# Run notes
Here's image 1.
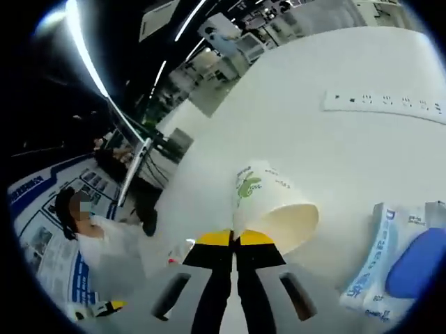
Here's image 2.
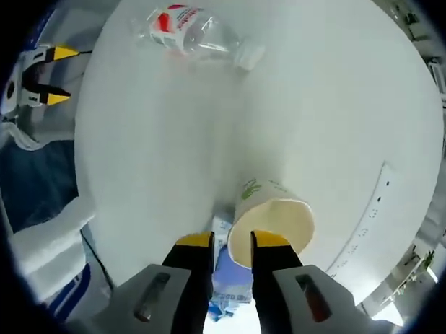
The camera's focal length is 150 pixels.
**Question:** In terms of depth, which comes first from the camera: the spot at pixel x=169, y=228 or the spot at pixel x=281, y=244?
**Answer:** Looks like the spot at pixel x=281, y=244.

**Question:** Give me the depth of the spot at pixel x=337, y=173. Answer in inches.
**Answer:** The depth is 6.3 in.

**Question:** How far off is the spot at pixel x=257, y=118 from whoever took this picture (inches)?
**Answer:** Maybe 6.1 in.

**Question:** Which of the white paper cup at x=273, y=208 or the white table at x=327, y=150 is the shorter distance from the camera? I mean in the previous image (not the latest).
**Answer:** The white paper cup is nearer.

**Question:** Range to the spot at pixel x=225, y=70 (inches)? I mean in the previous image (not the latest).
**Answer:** Depth: 143.4 in.

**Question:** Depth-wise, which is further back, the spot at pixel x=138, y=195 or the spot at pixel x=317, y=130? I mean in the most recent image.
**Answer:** I think the spot at pixel x=138, y=195.

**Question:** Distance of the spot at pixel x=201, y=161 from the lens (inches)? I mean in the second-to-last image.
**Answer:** I'd say 16.5 in.

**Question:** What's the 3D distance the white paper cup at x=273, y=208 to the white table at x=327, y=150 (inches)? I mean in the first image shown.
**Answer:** roughly 5.8 in

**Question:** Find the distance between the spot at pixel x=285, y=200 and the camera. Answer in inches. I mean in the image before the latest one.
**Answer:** Roughly 3.7 in.

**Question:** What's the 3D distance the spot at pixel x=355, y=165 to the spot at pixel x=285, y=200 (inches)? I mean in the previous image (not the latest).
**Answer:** Just about 5.0 in.

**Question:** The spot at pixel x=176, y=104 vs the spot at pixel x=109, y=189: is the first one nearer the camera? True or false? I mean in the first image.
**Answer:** False.

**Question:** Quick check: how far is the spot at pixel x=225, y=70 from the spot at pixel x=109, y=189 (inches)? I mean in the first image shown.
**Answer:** Just about 180.7 in.

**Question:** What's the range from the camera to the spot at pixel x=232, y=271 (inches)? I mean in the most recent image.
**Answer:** Roughly 7.8 in from the viewpoint.

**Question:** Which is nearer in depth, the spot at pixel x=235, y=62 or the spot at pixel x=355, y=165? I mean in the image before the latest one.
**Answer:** The spot at pixel x=355, y=165, I think.

